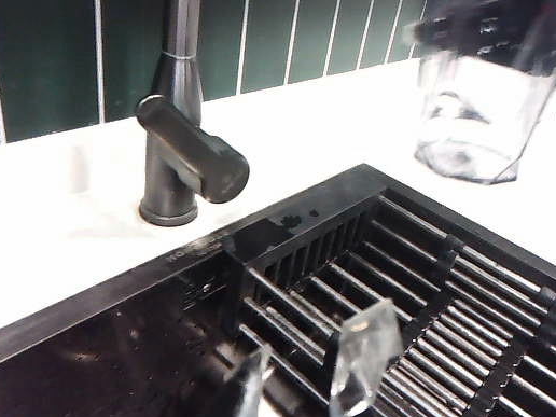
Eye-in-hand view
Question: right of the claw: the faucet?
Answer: no

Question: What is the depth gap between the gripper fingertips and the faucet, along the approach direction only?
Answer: 22.1 centimetres

